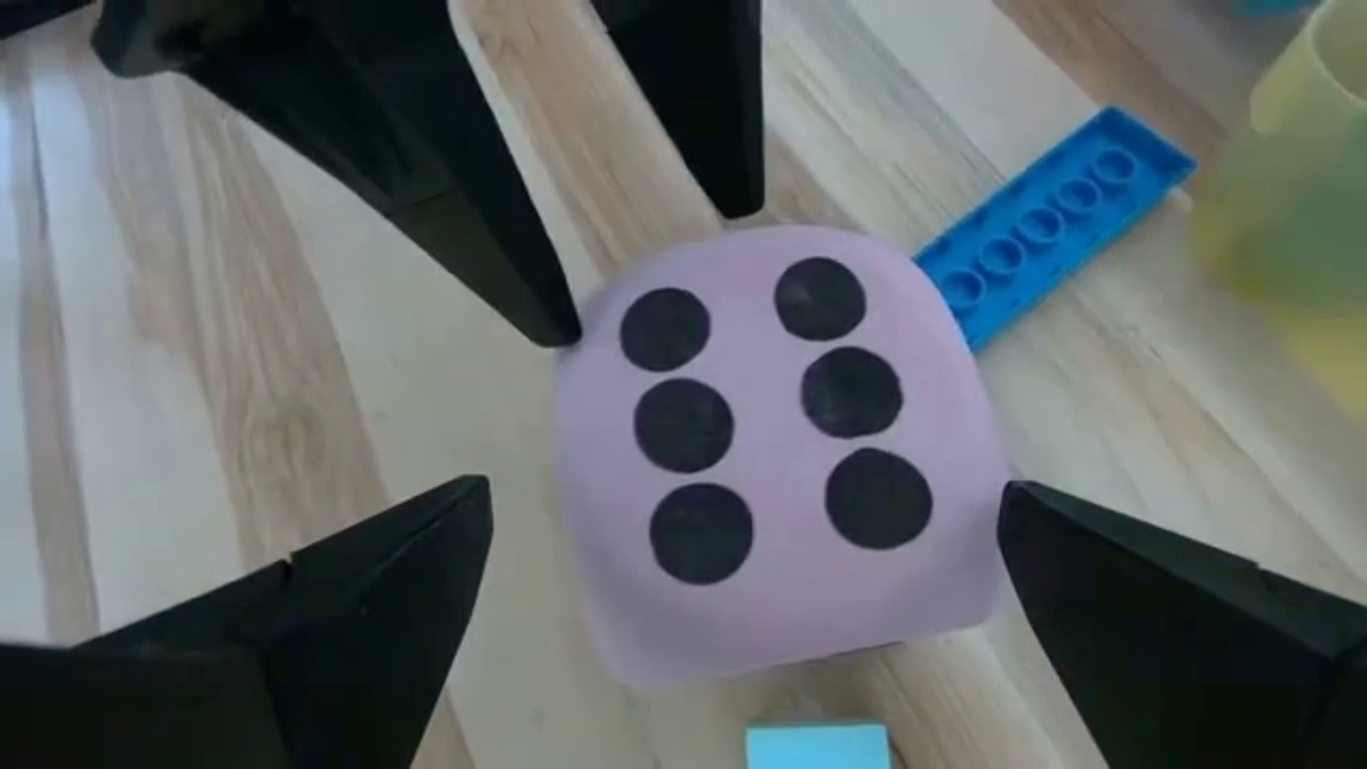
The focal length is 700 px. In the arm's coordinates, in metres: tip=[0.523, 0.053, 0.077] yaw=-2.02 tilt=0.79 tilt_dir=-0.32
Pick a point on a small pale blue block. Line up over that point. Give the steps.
Small pale blue block: pixel (814, 738)
Going straight down, the gripper lands at: (756, 515)
Error right in the image ≈ 0.009 m
Error up in the image ≈ -0.035 m
Image right, in the arm's axes = (cos(yaw), sin(yaw)) = (cos(-2.02), sin(-2.02)) = (-0.434, -0.901)
Image up, in the arm's axes = (-sin(yaw), cos(yaw)) = (0.901, -0.434)
Move = error right × image right + error up × image up = 0.009 × (-0.434, -0.901) + (-0.035) × (0.901, -0.434) = (-0.035, 0.007) m
Target = tip + move = (0.523, 0.053) + (-0.035, 0.007) = (0.488, 0.060) m
Length of the move = √((-0.035)² + 0.007²) = 0.036 m
Lined up already (within 0.02 m)? 0.036 ≥ 0.02, so no
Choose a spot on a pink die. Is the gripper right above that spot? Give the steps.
Pink die: pixel (780, 460)
Going straight down, the gripper lands at: (756, 515)
Error right in the image ≈ 0.005 m
Error up in the image ≈ 0.009 m
Image right, in the arm's axes = (cos(yaw), sin(yaw)) = (cos(-2.02), sin(-2.02)) = (-0.434, -0.901)
Image up, in the arm's axes = (-sin(yaw), cos(yaw)) = (0.901, -0.434)
Move = error right × image right + error up × image up = 0.005 × (-0.434, -0.901) + 0.009 × (0.901, -0.434) = (0.006, -0.008) m
Target = tip + move = (0.523, 0.053) + (0.006, -0.008) = (0.529, 0.045) m
Length of the move = √(0.006² + (-0.008)²) = 0.010 m
Lined up (within 0.02 m)? 0.010 < 0.02, so yes
